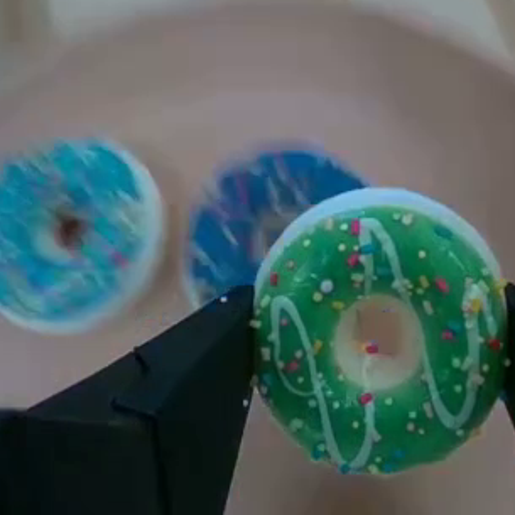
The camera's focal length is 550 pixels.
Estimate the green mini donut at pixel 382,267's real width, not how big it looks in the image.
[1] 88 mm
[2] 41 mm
[2] 41 mm
